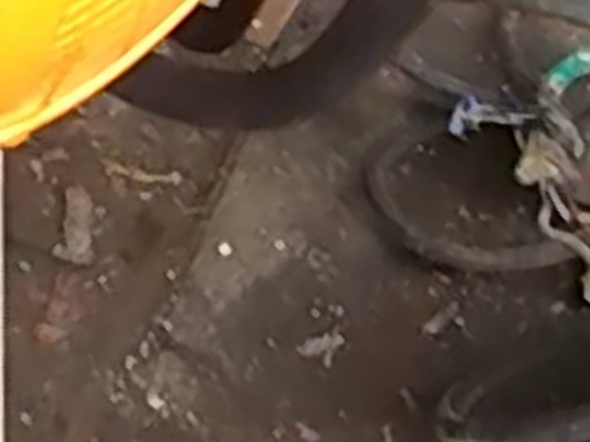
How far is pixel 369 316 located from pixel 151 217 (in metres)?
0.117

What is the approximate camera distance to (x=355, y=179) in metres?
0.604

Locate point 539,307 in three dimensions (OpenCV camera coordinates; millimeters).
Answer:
(115, 40, 568)

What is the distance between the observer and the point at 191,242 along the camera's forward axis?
1.887ft

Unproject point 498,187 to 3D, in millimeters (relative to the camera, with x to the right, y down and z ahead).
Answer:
(102, -17, 601)

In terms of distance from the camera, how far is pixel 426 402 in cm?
53.7

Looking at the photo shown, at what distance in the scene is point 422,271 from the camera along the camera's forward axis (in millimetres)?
573

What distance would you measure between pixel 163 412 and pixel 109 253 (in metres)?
0.086

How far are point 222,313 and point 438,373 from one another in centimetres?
10.2

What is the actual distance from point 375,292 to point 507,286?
0.209 feet

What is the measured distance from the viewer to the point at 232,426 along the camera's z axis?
0.519 metres

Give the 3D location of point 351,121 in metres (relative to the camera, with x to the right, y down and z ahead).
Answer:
(0.030, -0.053, 0.631)

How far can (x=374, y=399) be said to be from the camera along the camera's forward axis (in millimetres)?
534

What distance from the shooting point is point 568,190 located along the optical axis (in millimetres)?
539

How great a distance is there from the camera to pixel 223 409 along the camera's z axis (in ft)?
1.717

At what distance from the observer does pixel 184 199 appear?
591 millimetres
